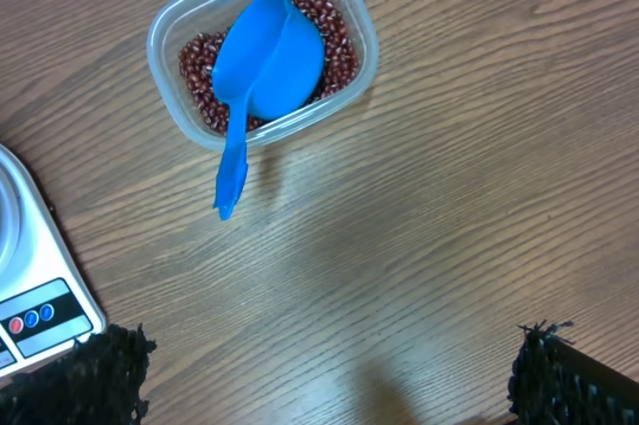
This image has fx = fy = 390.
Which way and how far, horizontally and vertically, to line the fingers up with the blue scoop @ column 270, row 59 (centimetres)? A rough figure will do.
4 cm left and 6 cm up, then it's aligned.

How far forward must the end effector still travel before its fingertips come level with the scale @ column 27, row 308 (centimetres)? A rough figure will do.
19 cm forward.

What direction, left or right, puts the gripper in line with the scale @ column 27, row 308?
My answer: left.

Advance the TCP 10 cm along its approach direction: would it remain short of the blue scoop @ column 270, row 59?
Yes.

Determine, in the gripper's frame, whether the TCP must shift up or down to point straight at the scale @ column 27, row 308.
For pointing at the scale @ column 27, row 308, the required vertical shift in the gripper frame is down.

